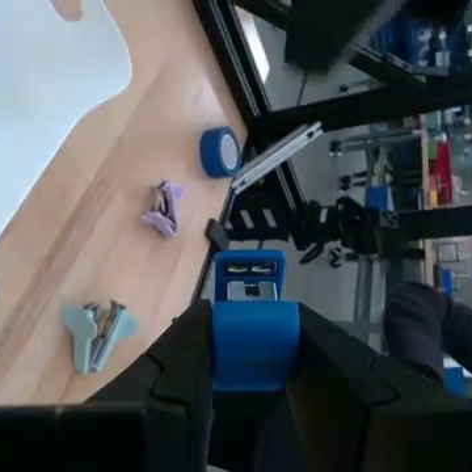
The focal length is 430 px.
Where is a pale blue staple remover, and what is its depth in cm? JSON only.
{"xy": [98, 327], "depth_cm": 31.1}
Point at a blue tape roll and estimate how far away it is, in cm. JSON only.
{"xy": [220, 156], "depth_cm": 49.9}
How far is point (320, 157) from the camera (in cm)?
391.2
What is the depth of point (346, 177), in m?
4.320
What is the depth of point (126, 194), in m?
0.380
